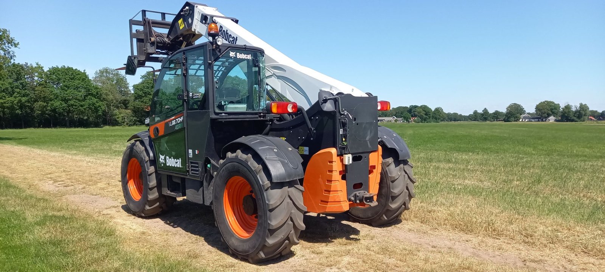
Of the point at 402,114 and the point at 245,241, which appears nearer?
the point at 245,241

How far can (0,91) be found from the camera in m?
59.6

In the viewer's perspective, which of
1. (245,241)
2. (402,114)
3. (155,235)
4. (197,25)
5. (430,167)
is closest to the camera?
(245,241)

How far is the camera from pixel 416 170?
12.4m

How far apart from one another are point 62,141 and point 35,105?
41.8 m

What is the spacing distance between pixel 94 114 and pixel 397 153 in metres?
74.0

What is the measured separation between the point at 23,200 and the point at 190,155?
4.37 m

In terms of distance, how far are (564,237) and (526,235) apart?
0.45m

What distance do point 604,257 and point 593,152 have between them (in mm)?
18360

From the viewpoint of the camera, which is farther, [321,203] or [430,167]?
[430,167]

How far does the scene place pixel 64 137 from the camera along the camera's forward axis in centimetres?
3272

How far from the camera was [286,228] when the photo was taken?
4.79 m

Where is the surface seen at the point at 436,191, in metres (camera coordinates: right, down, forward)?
(2.79, 1.15, 8.84)

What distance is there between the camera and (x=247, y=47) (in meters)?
6.07

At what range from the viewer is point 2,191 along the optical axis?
8.97 metres

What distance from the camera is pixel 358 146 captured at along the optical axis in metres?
5.20

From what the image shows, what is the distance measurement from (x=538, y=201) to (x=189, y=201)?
6.64 m

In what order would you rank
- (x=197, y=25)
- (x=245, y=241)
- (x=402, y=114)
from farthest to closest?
(x=402, y=114) > (x=197, y=25) > (x=245, y=241)

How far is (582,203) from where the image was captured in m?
7.81

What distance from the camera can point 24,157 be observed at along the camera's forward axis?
55.9 ft

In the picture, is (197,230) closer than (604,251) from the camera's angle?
No

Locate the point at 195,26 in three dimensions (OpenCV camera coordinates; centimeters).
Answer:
(-188, -192, 746)

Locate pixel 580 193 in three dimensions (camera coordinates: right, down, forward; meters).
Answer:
(5.84, 1.22, 8.92)
